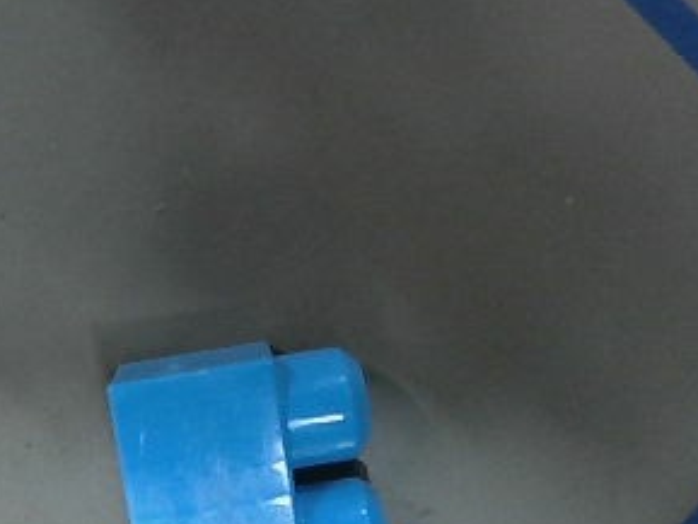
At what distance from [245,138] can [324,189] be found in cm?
2.3

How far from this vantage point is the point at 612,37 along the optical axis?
276 millimetres

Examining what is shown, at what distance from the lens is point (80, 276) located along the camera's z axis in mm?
268

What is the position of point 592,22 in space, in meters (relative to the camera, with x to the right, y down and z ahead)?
(0.058, -0.057, 0.276)

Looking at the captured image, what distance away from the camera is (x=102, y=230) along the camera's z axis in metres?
0.268

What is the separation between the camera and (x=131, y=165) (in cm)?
26.7

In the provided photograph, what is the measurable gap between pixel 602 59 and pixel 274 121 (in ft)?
0.262

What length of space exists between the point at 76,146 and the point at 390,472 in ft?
0.363

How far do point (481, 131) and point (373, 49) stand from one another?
0.107ft

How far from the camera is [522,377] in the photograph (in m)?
0.279

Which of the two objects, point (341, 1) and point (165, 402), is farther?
point (341, 1)

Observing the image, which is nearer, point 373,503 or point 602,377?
point 373,503

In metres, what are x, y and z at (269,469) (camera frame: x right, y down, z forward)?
(-0.018, 0.046, 0.245)

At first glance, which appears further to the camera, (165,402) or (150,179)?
(150,179)

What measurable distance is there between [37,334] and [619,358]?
0.469 feet

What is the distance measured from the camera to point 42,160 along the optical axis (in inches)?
10.43

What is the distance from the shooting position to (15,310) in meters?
0.267

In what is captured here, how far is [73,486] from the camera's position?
27.2 cm

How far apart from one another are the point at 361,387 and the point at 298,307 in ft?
0.099

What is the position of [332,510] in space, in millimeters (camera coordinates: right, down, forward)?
(-4, 57, 253)

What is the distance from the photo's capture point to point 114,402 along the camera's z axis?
0.792 ft
